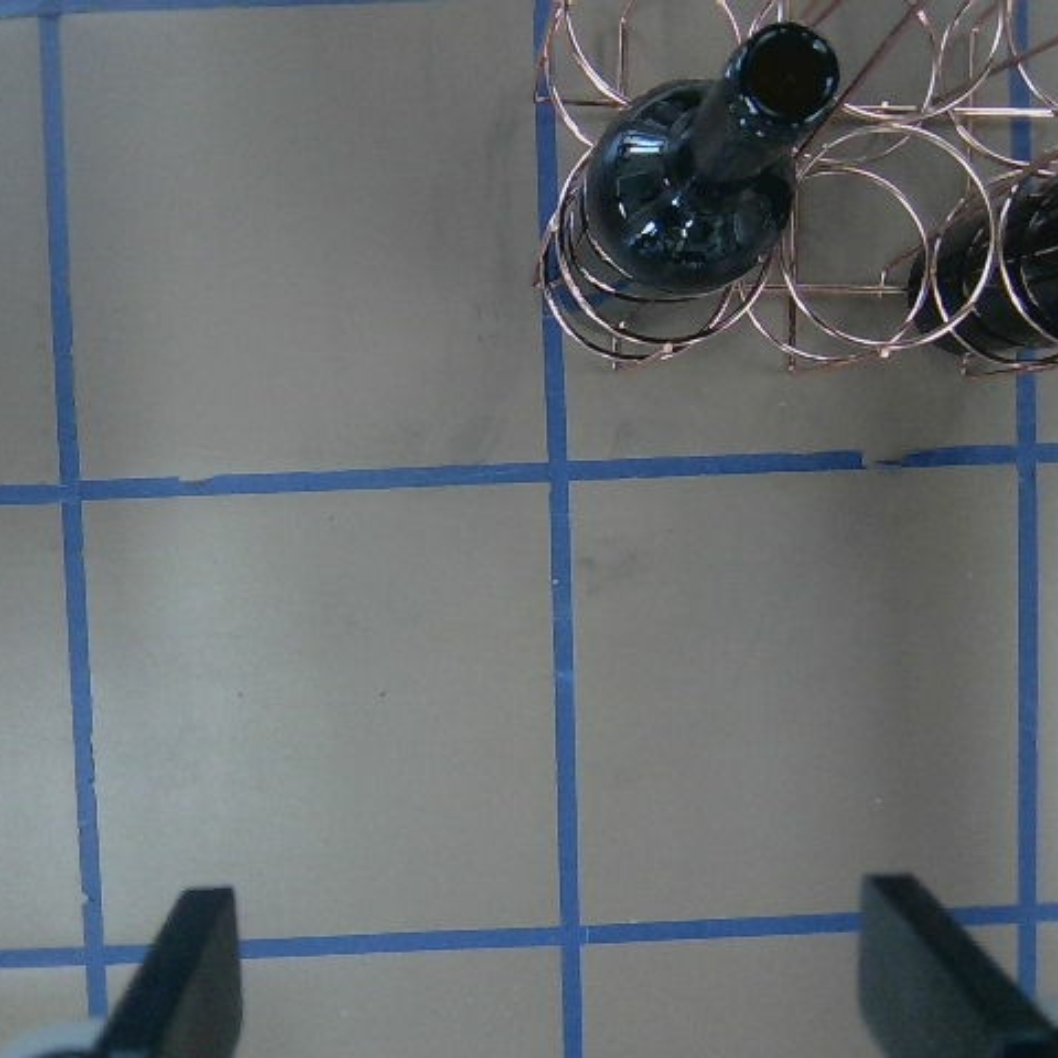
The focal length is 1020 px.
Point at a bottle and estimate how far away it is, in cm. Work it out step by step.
Pixel: (688, 181)
Edges: (675, 82), (770, 248)
Size in the image = √((770 - 675)² + (248 - 82)²) = 191 px
True size ≈ 6.4 cm
Distance from the camera = focal length × true size / size in the image = 1020 × 6.4 / 191 = 34.2 cm
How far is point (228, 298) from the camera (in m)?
0.50
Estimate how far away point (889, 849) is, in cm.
52.5
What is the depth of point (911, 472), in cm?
51.4
